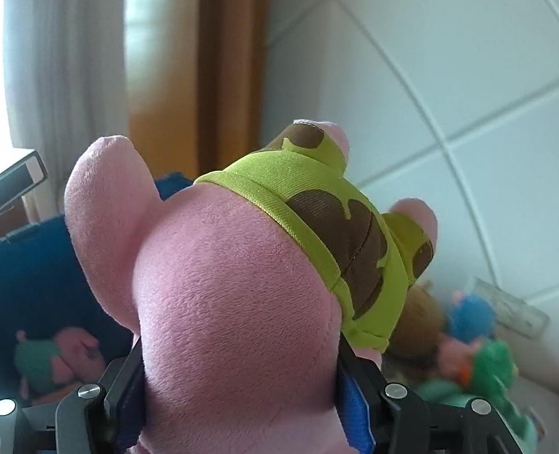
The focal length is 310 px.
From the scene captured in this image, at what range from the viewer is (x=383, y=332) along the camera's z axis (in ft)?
0.449

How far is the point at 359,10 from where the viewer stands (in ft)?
1.762

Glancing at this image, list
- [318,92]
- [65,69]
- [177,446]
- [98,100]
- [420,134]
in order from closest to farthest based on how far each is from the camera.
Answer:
[177,446], [420,134], [318,92], [65,69], [98,100]

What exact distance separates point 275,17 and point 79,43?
3.255 feet

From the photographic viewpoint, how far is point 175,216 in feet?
0.388

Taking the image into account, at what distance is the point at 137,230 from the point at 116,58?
1.270 metres

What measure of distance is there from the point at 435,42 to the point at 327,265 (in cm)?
62.9

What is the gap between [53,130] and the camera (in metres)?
1.043

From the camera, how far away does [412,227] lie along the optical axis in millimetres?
178

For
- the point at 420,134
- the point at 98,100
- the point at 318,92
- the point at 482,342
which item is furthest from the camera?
the point at 98,100

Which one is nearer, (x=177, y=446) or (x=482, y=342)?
(x=177, y=446)

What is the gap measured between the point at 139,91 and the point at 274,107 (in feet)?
1.297

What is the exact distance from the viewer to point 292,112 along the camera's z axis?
2.404 feet

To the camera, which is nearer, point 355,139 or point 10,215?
point 355,139

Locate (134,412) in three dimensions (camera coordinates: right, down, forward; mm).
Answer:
(-42, 55, 72)

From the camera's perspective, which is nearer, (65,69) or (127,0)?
(127,0)

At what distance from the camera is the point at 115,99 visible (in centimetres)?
109.9

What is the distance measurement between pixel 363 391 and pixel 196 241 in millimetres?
75

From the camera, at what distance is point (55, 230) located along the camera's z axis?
425 millimetres

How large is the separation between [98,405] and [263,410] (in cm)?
5.2

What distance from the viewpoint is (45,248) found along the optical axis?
41.7 centimetres

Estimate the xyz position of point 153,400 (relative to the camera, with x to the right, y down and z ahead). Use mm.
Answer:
(-39, 56, 81)

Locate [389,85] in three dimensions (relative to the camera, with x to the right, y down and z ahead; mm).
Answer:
(243, -306, 587)
